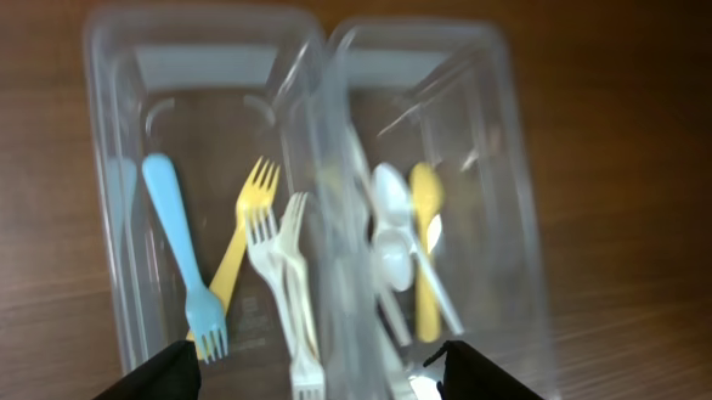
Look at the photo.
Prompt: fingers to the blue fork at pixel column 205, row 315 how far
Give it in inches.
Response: Distance from the fingertips to the blue fork at pixel column 205, row 315: 8.7 in.

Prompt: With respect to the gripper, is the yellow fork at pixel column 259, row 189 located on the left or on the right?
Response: The lateral correction needed for the yellow fork at pixel column 259, row 189 is to the left.

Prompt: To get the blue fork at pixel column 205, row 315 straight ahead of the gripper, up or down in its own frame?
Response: In the gripper's own frame, pointing straight at the blue fork at pixel column 205, row 315 requires the gripper to move down.

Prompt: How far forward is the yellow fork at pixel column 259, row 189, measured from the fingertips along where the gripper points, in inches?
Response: In the gripper's forward direction, the gap from the tips to the yellow fork at pixel column 259, row 189 measures 9.0 in.

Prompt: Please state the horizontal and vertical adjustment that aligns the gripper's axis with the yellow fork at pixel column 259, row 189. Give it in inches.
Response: The in-plane displacement from the gripper axis to the yellow fork at pixel column 259, row 189 amounts to 2.0 in to the left and 1.9 in down.

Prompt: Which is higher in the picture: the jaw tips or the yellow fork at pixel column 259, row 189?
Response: In the picture, the yellow fork at pixel column 259, row 189 appears higher than the jaw tips.

